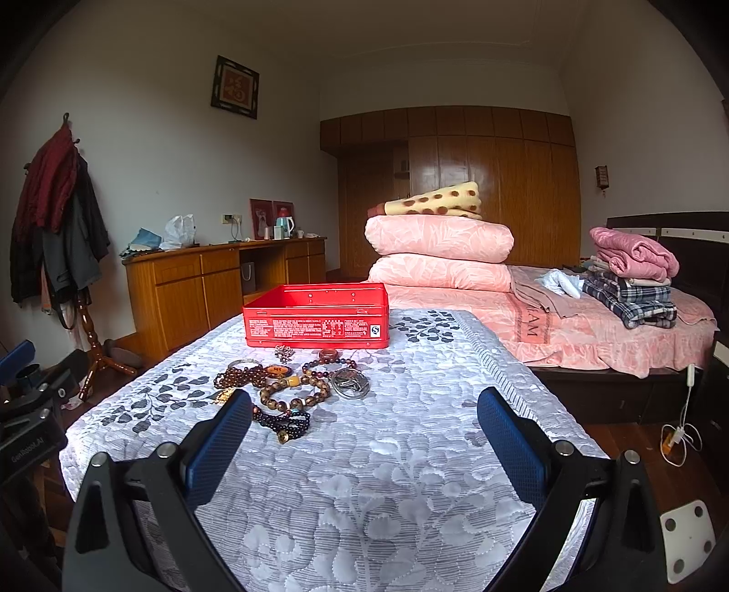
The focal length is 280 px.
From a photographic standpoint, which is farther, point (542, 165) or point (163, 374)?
point (542, 165)

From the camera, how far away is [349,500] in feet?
0.541

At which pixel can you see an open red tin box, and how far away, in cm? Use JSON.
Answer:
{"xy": [317, 317], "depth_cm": 43.7}

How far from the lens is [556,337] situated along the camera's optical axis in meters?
0.827

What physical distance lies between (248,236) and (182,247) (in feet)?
3.682

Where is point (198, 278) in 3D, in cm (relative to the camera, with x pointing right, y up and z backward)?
(-111.8, 21.2, -164.2)

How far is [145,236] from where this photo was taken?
145.4 cm

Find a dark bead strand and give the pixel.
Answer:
[285,421]

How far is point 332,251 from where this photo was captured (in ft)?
14.394

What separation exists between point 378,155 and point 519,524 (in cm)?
459.9

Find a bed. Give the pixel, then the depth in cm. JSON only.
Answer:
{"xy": [592, 328], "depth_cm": 76.7}

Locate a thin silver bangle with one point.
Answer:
(243, 361)

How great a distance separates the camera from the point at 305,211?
359.7 centimetres

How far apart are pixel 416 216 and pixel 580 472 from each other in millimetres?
1229

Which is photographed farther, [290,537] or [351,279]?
[351,279]

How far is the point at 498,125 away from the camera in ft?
9.172

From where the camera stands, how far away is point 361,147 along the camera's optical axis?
12.229ft

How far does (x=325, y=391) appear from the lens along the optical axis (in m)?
0.314

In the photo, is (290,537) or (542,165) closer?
(290,537)

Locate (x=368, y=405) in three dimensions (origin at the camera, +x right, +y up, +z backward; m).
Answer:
(0.005, -0.104, -0.295)

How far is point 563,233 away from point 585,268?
137.4 centimetres
